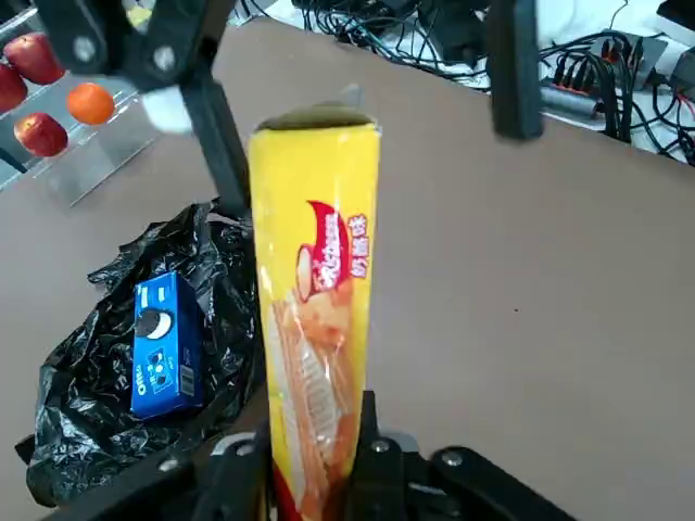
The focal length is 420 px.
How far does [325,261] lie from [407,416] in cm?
39.5

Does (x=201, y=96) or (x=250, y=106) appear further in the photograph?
(x=250, y=106)

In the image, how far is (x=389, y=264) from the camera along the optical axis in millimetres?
554

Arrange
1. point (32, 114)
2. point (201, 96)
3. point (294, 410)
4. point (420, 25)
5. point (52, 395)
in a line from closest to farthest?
point (294, 410) → point (201, 96) → point (52, 395) → point (32, 114) → point (420, 25)

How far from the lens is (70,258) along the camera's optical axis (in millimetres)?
708

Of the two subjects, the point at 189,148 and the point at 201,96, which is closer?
the point at 201,96

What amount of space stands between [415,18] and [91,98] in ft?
2.080

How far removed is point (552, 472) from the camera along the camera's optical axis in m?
0.387

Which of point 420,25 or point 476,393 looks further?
point 420,25

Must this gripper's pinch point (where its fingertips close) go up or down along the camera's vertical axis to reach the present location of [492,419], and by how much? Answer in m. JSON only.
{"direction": "down", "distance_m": 0.105}

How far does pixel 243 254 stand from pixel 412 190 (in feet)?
0.855

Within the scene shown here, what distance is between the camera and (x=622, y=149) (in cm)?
56.6

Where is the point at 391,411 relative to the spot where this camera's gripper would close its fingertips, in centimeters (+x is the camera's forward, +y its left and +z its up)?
(29.6, -5.4, -10.6)

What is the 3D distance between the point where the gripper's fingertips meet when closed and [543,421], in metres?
0.340

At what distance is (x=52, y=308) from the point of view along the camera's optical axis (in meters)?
0.654

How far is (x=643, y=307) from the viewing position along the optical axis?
447mm

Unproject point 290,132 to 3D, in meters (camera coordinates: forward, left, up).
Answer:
(0.083, 0.012, 0.026)

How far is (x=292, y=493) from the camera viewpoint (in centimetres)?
10.4

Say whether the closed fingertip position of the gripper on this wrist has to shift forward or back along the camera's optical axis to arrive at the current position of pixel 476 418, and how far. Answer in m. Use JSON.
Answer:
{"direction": "forward", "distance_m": 0.272}

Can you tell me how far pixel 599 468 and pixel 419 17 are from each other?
32.46 inches

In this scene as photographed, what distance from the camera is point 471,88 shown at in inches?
27.77

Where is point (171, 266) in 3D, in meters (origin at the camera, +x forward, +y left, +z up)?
(0.615, 0.261, -0.006)

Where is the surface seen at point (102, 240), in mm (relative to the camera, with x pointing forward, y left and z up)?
(714, 421, 38)

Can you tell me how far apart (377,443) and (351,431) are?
1.4cm

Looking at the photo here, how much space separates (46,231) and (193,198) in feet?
0.983

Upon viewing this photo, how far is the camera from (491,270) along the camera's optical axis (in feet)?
1.686

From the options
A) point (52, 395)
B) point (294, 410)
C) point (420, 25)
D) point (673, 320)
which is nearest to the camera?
point (294, 410)
